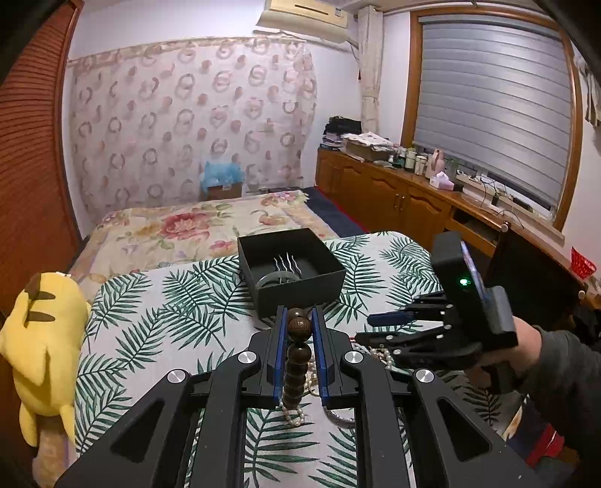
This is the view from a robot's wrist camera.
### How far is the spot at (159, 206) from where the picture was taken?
Roughly 179.2 centimetres from the viewpoint.

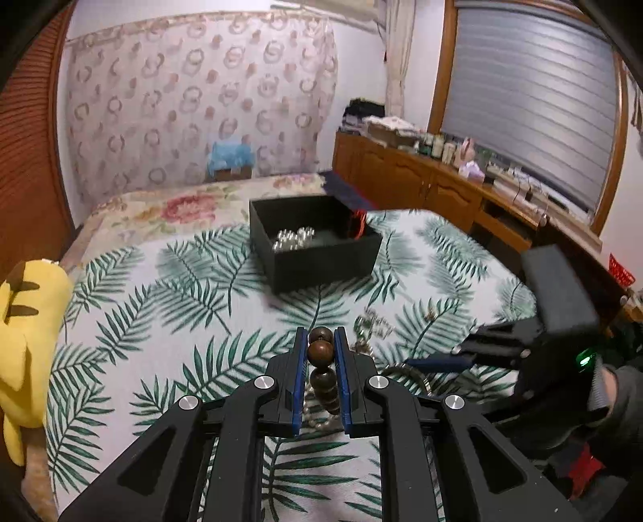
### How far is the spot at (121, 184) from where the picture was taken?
Roughly 141.0 centimetres from the viewpoint.

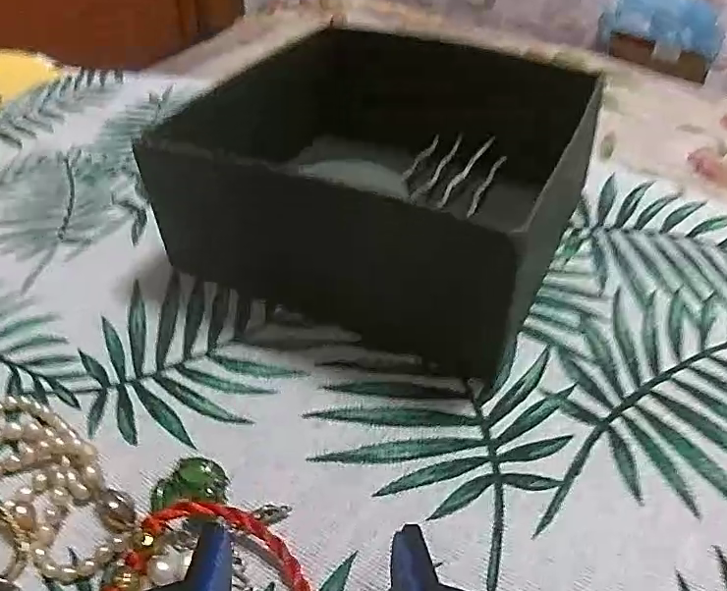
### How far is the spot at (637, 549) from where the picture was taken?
Roughly 13.7 centimetres from the viewpoint.

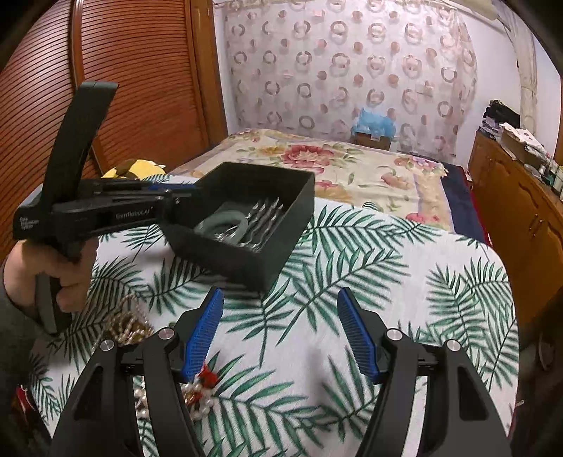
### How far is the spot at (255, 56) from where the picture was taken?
Roughly 150.1 centimetres from the viewpoint.

